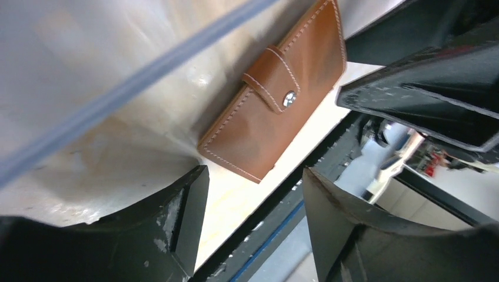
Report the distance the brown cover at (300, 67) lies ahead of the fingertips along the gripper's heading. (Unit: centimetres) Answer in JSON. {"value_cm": 3.9}
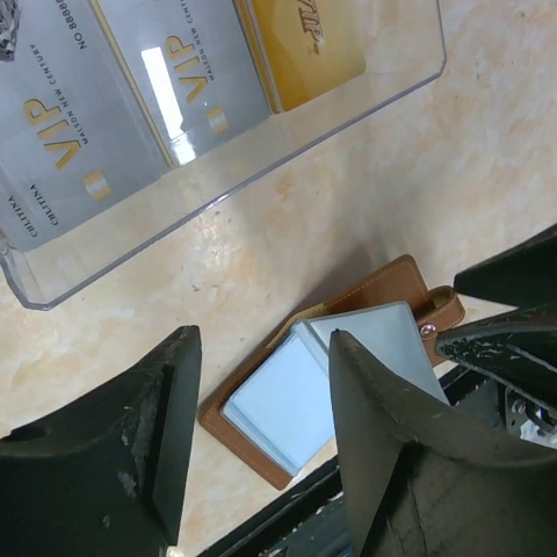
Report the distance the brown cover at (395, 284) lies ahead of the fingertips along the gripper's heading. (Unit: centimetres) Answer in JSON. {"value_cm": 10.9}
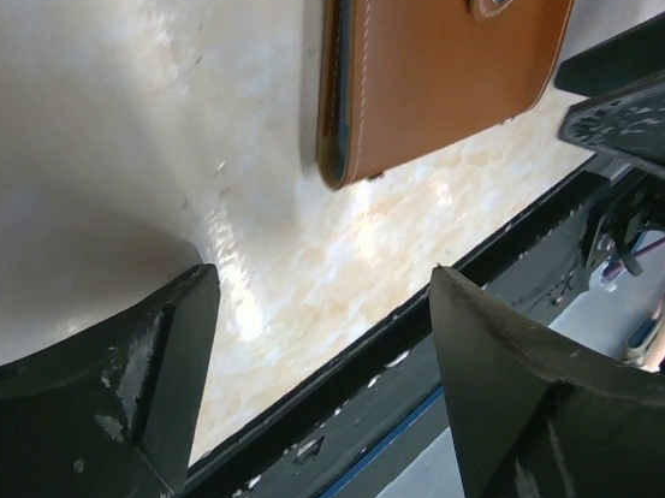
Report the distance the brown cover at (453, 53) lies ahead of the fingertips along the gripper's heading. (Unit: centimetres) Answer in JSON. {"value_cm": 5.4}
